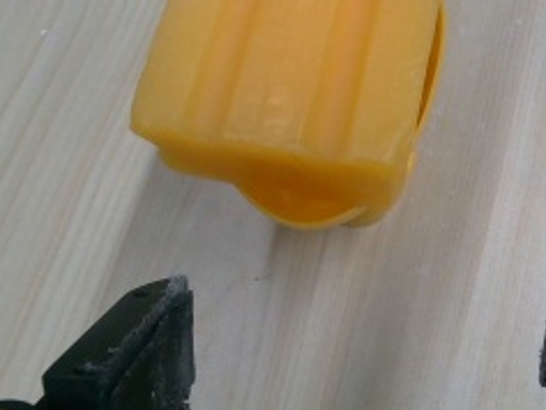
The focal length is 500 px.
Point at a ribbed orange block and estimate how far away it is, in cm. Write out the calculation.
Pixel: (286, 86)
Endpoints: (132, 114), (422, 114)
Span in the image = 422 - 132 = 290 px
Actual span ≈ 7.0 cm
Distance from the camera = focal length · actual span / span in the image = 500 · 7.0 / 290 = 12.1 cm
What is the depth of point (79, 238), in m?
0.212
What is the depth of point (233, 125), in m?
0.119
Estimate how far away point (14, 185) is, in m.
0.220
